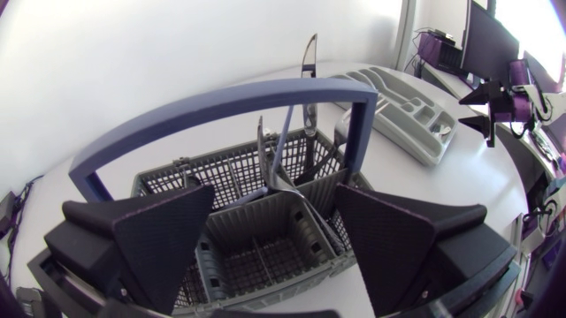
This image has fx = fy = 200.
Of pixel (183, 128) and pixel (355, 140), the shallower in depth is pixel (183, 128).
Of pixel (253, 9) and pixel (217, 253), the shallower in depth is pixel (217, 253).
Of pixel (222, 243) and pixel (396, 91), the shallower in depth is pixel (222, 243).
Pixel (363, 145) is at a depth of 0.16 m.
